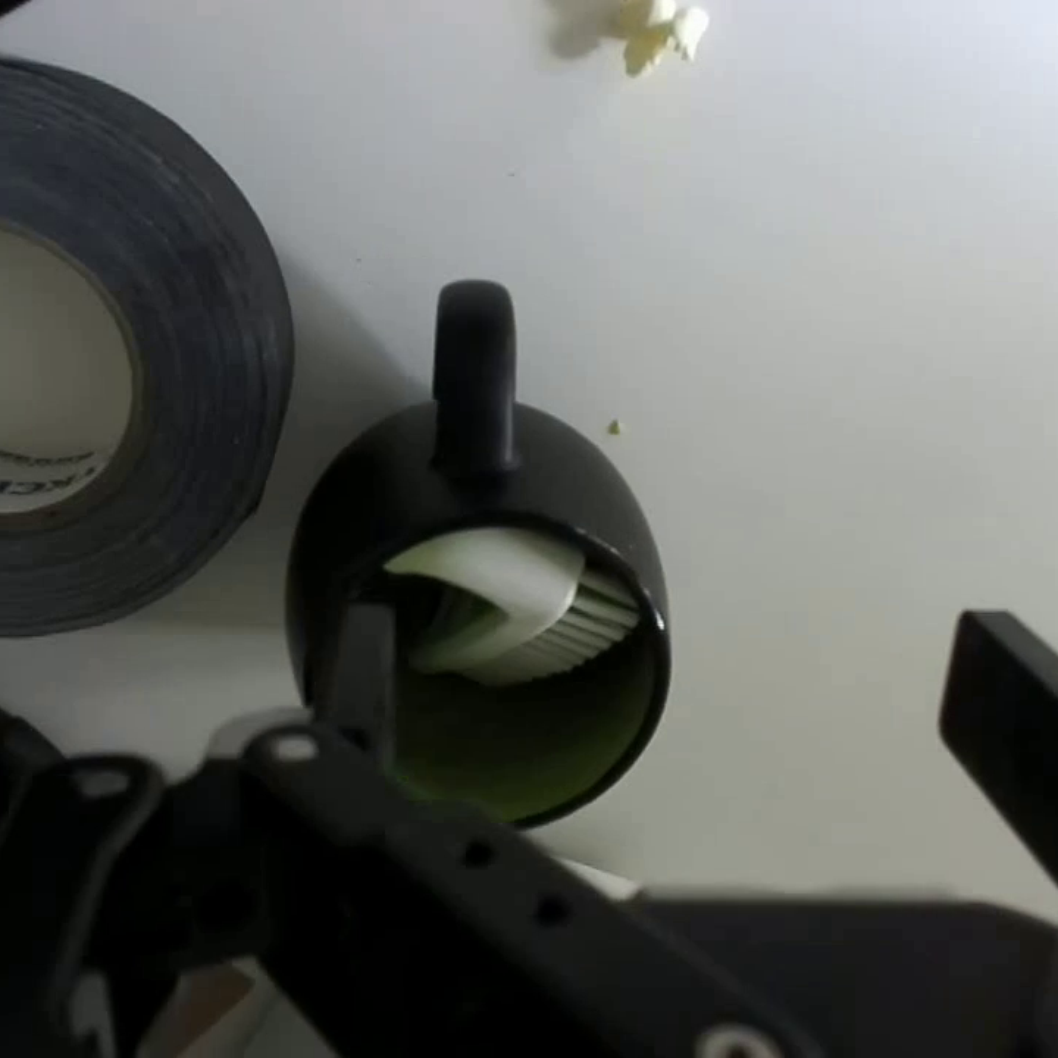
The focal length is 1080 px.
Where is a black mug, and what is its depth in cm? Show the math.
Position in the image: (472, 460)
Endpoints: (335, 459), (667, 676)
Size in pixels = sqrt((667 - 335)^2 + (676 - 459)^2) = 397 px
Physical size: about 10.4 cm
Depth = focal length * physical size / size in pixels = 1080 * 10.4 / 397 = 28.3 cm
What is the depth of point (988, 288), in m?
0.340
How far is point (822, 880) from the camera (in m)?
0.430
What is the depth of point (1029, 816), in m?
0.139
